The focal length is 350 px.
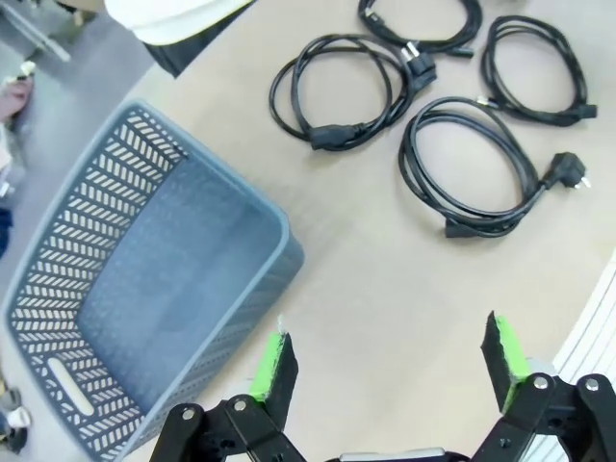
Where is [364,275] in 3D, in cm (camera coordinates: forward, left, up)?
(35.2, -5.6, -4.0)

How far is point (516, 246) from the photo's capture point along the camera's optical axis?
12.91 inches

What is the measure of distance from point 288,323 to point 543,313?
0.277 meters

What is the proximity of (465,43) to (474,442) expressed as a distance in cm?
47.8

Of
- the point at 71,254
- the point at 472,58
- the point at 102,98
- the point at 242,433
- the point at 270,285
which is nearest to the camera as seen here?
the point at 242,433

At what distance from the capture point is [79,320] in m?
0.398

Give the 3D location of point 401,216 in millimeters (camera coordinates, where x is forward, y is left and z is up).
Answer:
(355, -96, 22)

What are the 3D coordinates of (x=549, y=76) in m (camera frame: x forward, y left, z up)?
(0.349, -0.317, 0.212)

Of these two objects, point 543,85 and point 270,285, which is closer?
point 270,285

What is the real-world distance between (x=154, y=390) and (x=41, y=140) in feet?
7.183

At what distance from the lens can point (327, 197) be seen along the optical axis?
372 millimetres

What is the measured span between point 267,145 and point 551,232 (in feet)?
1.120

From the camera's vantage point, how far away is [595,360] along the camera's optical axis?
0.944 ft

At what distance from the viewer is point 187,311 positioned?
37.4cm

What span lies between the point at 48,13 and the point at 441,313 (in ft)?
12.397

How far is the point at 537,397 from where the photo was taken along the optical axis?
2.76 inches

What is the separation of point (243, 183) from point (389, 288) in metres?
0.183

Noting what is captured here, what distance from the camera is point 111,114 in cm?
160.9

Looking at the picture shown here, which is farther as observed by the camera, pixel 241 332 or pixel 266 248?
pixel 266 248

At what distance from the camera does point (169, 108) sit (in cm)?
43.4

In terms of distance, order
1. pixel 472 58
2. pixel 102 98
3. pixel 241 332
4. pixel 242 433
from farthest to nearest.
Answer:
1. pixel 102 98
2. pixel 472 58
3. pixel 241 332
4. pixel 242 433

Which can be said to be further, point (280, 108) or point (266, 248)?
point (280, 108)

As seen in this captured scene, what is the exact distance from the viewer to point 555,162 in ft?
1.014
